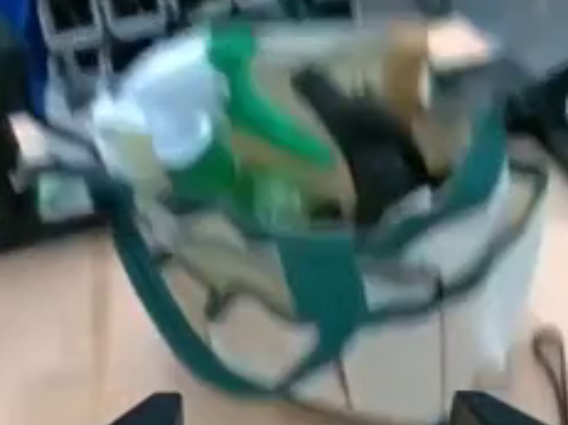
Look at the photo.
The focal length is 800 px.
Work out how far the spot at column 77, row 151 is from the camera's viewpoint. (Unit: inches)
22.4 in
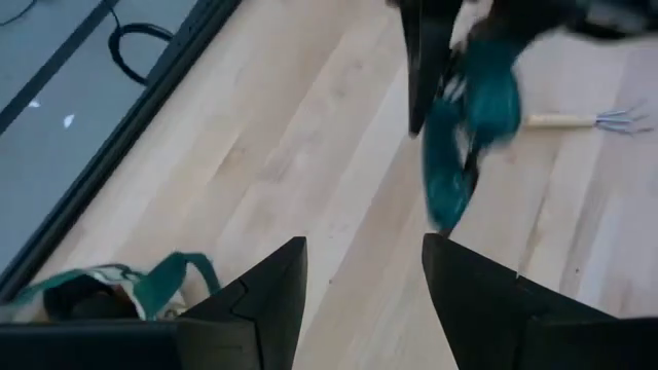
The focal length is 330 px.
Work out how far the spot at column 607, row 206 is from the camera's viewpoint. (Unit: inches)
16.2 in
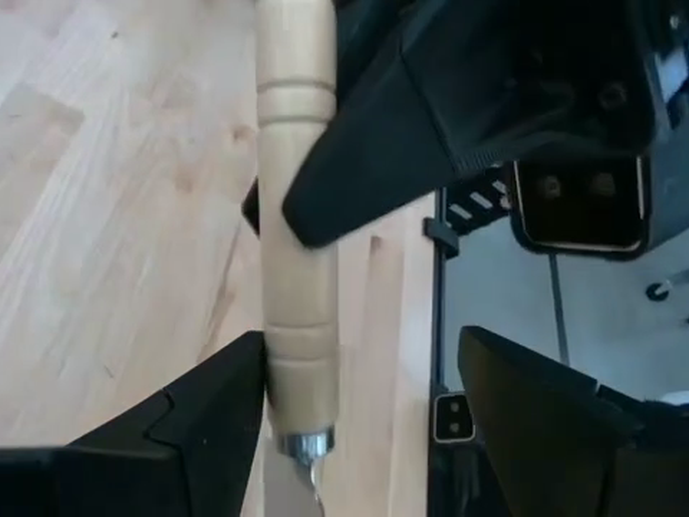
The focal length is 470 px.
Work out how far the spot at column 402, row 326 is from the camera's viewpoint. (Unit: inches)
18.5 in
